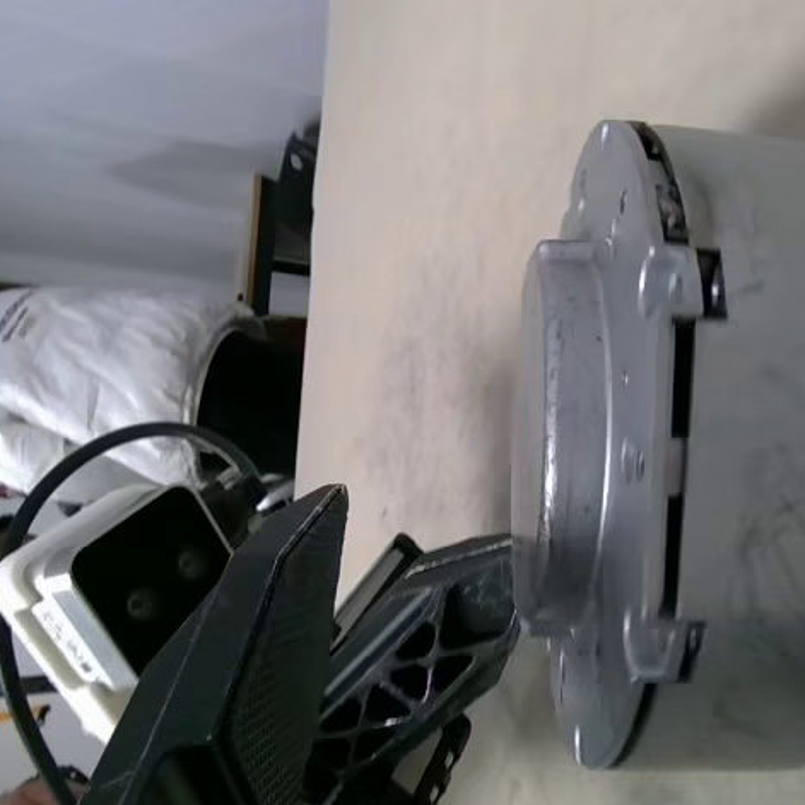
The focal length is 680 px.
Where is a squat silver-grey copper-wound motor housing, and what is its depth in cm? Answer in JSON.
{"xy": [727, 470], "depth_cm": 6.1}
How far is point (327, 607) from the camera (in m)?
0.090
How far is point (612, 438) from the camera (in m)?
0.072
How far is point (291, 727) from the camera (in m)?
0.076
